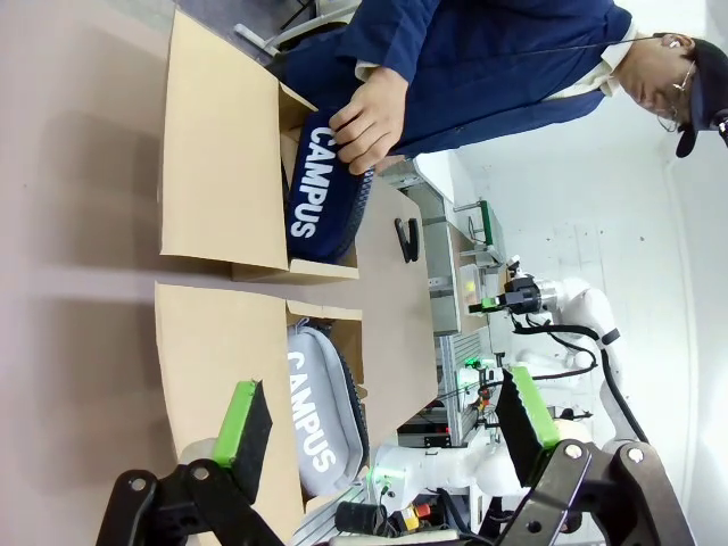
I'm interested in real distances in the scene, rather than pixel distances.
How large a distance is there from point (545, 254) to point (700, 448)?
7.594ft

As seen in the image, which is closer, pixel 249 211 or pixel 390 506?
pixel 249 211

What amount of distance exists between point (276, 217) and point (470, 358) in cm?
212.9

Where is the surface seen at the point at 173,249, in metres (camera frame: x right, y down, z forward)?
(-0.142, -0.022, 0.286)

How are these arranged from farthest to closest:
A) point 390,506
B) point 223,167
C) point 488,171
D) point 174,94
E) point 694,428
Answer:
point 488,171
point 694,428
point 390,506
point 223,167
point 174,94

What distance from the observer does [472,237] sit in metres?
2.506

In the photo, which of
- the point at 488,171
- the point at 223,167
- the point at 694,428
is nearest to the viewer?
the point at 223,167

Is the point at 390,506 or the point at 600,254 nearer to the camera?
the point at 390,506

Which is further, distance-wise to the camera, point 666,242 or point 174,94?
point 666,242

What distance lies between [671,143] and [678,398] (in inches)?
87.65

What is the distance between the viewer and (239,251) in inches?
14.43

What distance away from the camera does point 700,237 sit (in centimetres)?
257.4

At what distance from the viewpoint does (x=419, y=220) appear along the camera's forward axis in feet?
4.016

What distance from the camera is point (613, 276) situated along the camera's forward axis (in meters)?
3.149

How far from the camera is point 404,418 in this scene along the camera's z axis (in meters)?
0.930

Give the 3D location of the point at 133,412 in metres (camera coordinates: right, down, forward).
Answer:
(-0.217, 0.125, 0.333)

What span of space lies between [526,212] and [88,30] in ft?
12.473

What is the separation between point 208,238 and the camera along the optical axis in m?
0.327

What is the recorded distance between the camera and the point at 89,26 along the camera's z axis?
301mm

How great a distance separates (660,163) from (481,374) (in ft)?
9.091

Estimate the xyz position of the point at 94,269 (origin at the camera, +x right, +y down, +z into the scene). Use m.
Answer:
(-0.242, -0.009, 0.317)

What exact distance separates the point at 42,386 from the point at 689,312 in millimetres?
3933

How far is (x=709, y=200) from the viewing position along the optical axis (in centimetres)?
241.1
